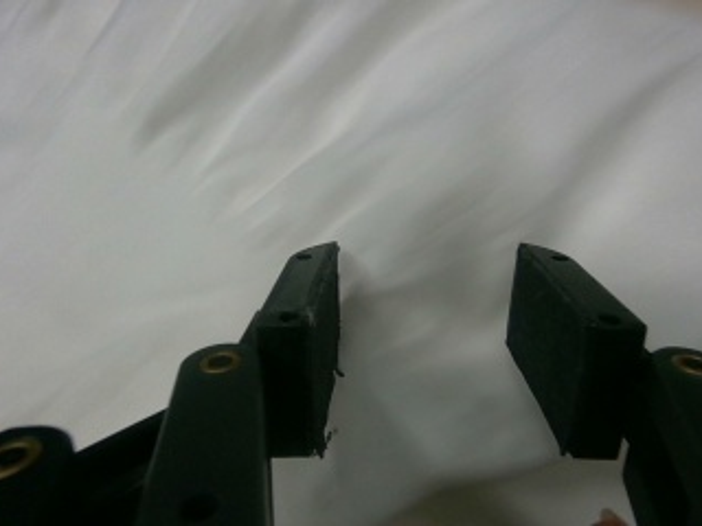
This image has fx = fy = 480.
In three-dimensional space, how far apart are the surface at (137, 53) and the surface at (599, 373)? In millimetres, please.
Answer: 259 millimetres
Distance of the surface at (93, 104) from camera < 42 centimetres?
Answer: yes
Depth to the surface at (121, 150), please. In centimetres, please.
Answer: 20.6 centimetres
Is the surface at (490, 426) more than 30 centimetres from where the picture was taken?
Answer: no
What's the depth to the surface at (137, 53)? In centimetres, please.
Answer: 24.6 centimetres
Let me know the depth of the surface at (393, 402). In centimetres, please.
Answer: 12.7 centimetres
